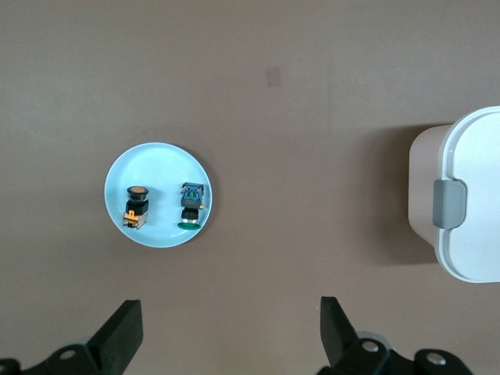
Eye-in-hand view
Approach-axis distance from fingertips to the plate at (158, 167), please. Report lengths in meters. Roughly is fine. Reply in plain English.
Moving straight along its axis, the tool tip reaches the level of the plate at (158, 167) after 0.37 meters.

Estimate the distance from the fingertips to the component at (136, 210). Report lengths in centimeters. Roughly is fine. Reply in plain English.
Distance from the claw tips to the component at (136, 210) is estimated at 39 centimeters.

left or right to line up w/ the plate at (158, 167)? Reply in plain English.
Aligning the TCP with the plate at (158, 167) requires a shift to the left.

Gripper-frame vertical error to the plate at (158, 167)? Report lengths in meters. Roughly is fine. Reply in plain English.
The gripper's vertical error to the plate at (158, 167), expressed in its own frame, is 0.07 meters up.

